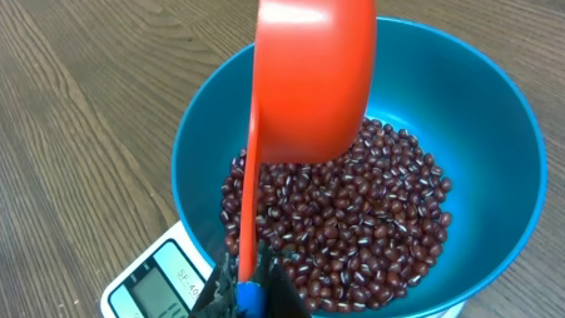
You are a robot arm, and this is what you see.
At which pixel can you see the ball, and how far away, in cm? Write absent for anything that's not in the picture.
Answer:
absent
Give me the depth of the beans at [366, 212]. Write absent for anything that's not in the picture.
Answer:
22.1cm
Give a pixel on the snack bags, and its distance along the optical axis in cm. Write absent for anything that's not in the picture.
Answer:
absent
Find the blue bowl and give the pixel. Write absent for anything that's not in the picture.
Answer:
[515, 173]
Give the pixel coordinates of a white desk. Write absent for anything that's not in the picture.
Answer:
absent
